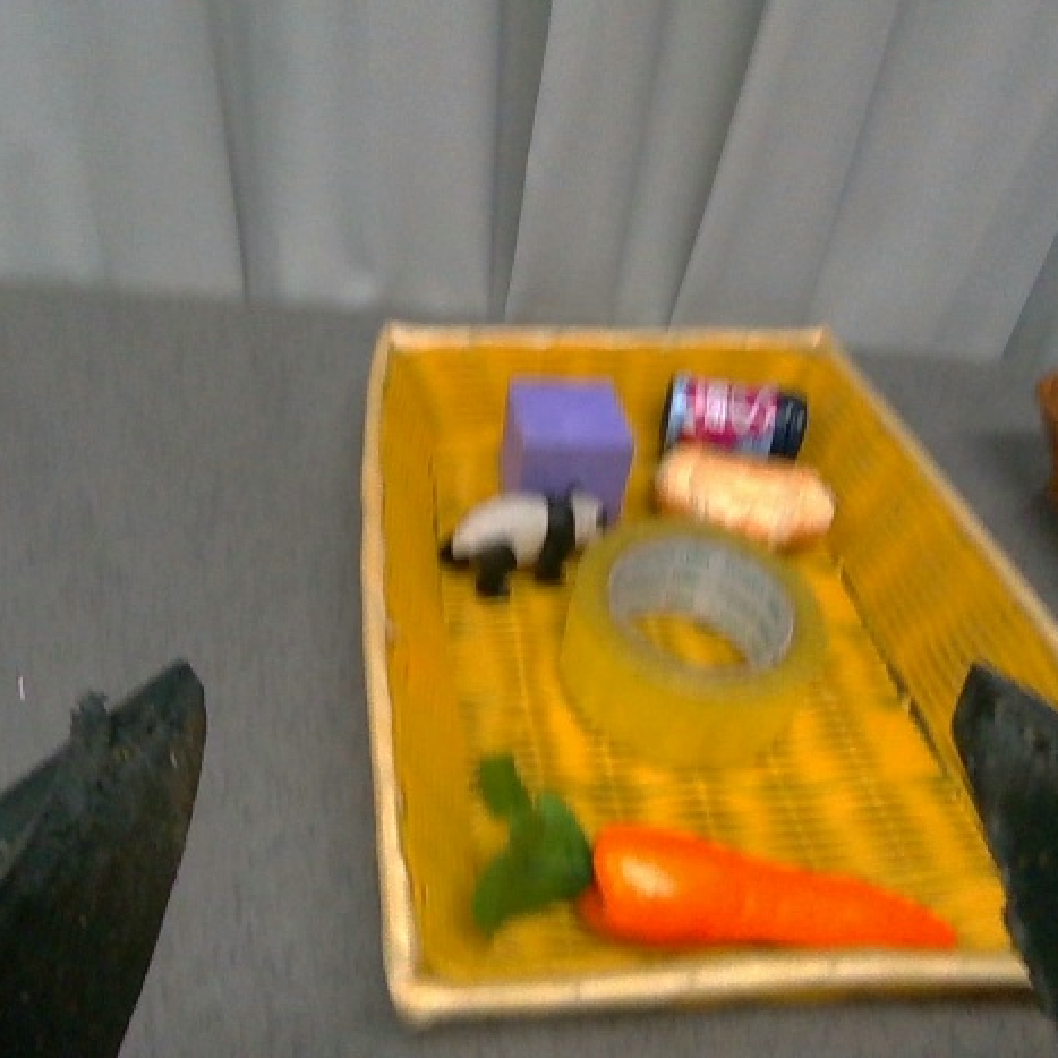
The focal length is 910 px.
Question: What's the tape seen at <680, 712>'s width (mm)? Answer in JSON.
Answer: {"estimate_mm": 107}

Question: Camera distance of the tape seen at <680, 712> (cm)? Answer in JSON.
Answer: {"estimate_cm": 37.3}

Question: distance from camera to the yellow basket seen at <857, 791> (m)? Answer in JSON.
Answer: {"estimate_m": 0.396}

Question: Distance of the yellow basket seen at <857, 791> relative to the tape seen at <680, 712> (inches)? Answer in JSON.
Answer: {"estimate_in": 3.8}

